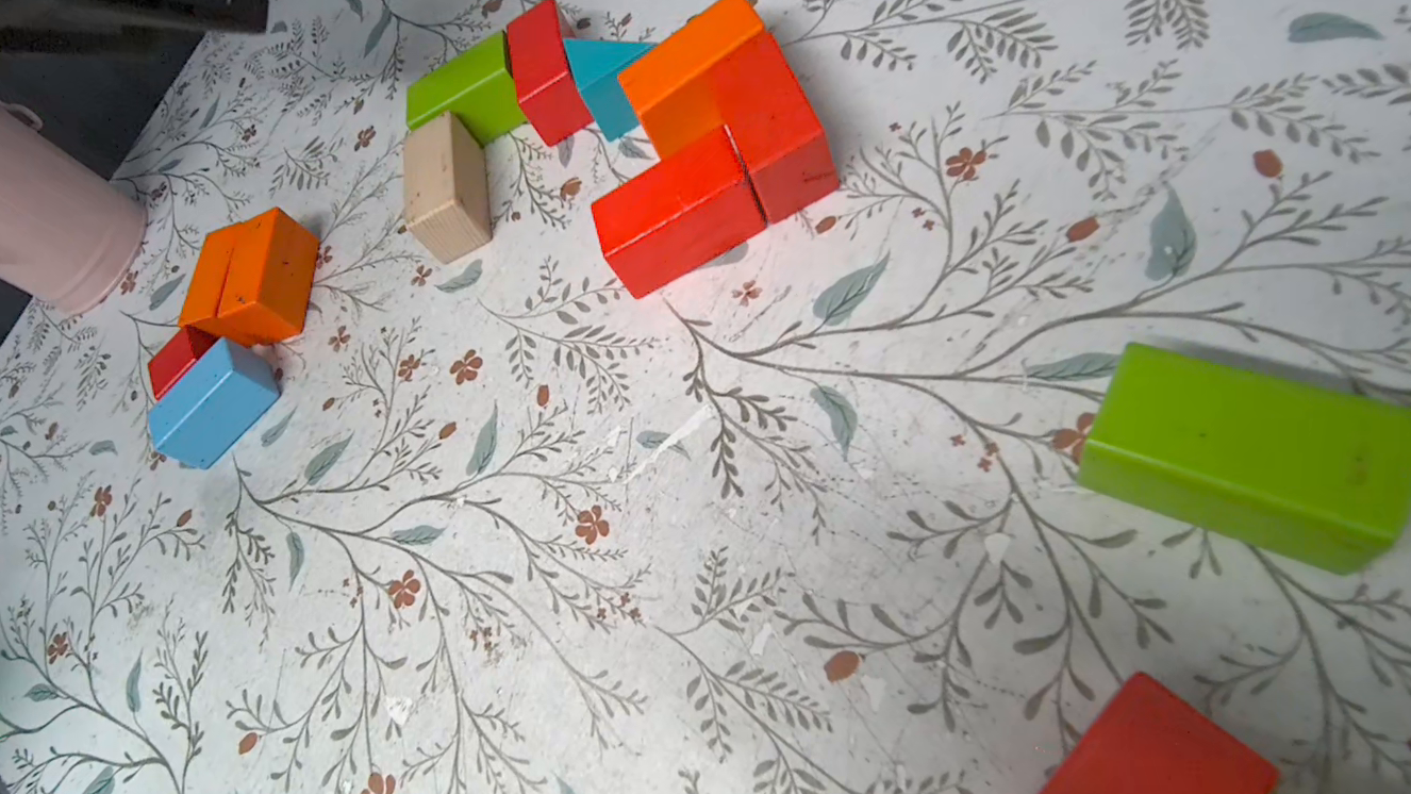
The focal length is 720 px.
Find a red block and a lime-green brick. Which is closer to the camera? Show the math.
Red block: at (681, 214), depth ≈ 26.7 cm
Lime-green brick: at (1262, 458), depth ≈ 16.4 cm
Depths: 16.4 < 26.7
Closer: lime-green brick
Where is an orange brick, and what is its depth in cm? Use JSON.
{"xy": [666, 89], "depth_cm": 29.4}
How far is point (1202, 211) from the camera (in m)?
0.218
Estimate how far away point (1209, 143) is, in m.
0.224
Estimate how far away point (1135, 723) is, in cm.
15.7
